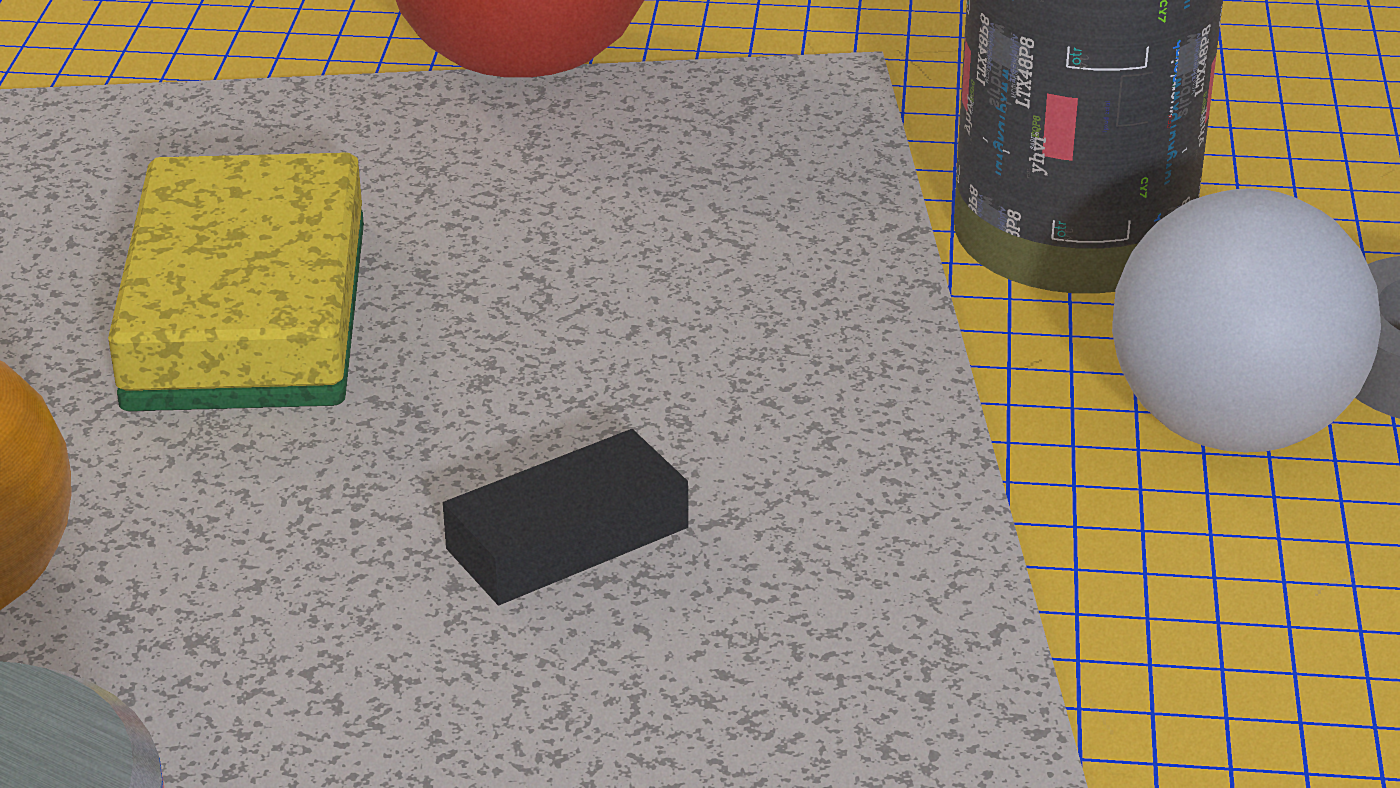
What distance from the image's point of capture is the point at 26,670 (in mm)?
453

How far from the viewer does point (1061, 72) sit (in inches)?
28.57

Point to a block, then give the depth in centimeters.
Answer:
(565, 516), 65.8 centimeters

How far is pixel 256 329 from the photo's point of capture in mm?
705

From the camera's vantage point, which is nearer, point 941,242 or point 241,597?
point 241,597

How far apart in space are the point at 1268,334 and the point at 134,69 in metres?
0.389

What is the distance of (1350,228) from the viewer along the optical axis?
79.1 centimetres

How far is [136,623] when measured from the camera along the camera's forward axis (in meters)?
0.649

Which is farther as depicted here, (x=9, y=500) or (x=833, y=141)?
(x=833, y=141)

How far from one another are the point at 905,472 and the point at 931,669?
0.245 ft

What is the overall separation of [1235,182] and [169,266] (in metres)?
0.313

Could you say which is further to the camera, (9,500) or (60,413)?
(60,413)

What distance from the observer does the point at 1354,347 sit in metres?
0.671

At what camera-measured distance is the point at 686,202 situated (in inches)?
31.50

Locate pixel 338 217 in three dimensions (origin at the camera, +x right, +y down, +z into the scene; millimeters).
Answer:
(-99, -48, 748)

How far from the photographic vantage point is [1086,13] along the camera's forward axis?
71.4cm

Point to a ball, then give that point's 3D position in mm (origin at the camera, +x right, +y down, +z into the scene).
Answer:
(1246,320), at (132, -18, 662)

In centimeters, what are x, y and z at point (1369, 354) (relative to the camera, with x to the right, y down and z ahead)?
(16.6, -1.0, 67.8)

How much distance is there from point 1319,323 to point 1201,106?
0.105 meters
